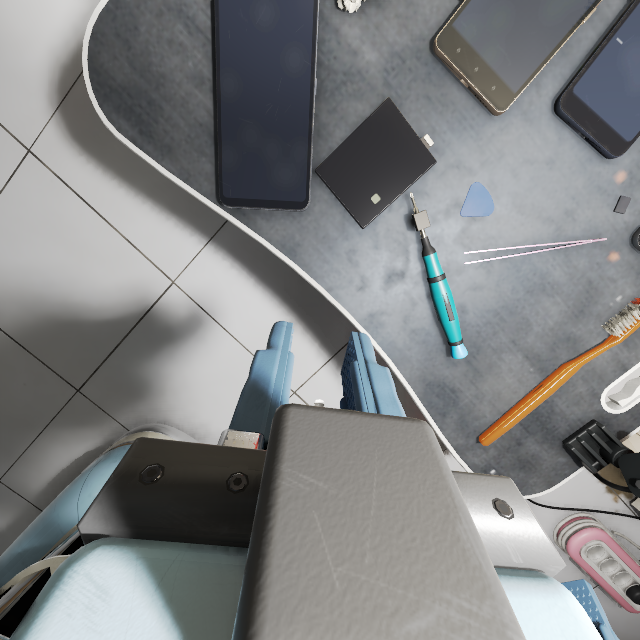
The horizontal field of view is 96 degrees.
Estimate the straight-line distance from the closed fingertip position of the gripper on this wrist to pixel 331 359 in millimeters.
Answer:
380

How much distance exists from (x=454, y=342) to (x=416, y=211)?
0.12 m

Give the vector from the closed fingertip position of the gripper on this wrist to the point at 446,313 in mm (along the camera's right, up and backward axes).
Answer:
(111, 21, -91)

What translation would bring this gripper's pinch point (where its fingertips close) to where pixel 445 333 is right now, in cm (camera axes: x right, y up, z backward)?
(11.5, 0.3, -10.1)

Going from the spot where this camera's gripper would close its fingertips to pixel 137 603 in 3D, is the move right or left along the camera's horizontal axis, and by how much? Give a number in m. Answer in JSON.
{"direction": "left", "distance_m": 0.026}

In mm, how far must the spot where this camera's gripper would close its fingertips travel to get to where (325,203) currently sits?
144

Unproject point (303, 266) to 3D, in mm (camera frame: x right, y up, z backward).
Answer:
(-15, 48, -256)

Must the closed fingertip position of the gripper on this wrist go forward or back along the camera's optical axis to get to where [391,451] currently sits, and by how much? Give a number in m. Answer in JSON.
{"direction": "back", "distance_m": 0.109}

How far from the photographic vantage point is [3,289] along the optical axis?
513mm

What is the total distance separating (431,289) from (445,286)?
0.038 feet

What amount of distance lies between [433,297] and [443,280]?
0.66 inches

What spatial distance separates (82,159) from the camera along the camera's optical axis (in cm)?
46.2

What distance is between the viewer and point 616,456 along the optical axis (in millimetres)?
270

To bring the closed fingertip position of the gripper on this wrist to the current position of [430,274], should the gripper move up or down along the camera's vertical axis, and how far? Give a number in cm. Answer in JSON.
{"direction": "up", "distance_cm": 5.5}

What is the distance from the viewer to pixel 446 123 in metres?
0.23

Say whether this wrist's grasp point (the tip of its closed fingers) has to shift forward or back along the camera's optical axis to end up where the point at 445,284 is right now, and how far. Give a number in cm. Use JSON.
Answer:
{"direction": "forward", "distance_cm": 8.5}

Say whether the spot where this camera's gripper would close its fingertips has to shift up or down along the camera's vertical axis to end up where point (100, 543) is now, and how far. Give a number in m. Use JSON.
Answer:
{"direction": "down", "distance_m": 0.023}

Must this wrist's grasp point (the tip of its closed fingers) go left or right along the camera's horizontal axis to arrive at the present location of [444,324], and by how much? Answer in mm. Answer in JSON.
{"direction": "right", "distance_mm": 112}

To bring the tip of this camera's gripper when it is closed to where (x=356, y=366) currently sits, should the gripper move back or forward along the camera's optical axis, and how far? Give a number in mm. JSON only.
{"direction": "back", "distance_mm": 33}

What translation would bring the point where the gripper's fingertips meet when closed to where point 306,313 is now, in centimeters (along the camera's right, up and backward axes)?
(-2.3, 2.7, -35.6)
